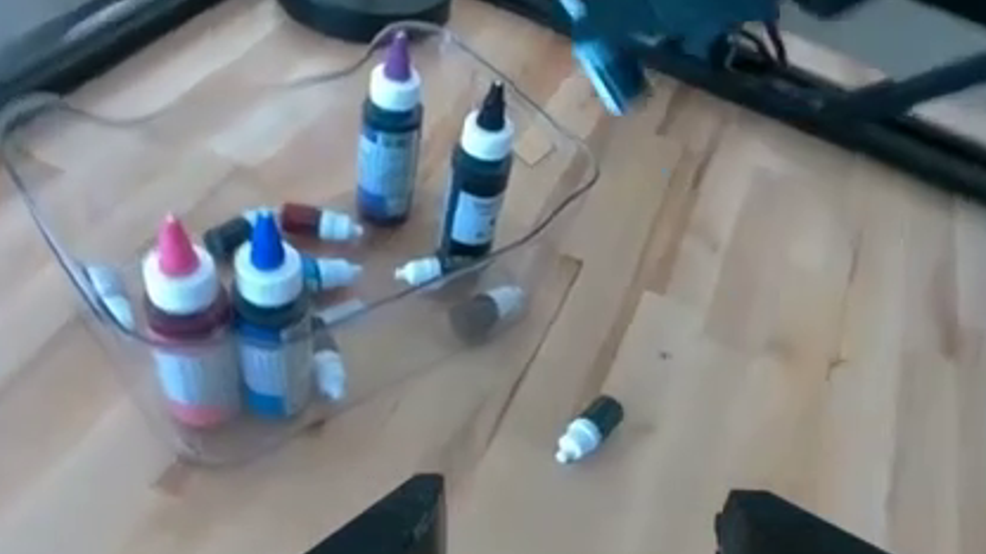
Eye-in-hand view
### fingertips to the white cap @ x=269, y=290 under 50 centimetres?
Yes.

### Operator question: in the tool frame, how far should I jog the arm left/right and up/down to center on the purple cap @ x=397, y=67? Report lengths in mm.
80 millimetres to the left, then 74 millimetres up.

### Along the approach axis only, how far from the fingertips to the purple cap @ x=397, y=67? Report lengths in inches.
14.2 inches.

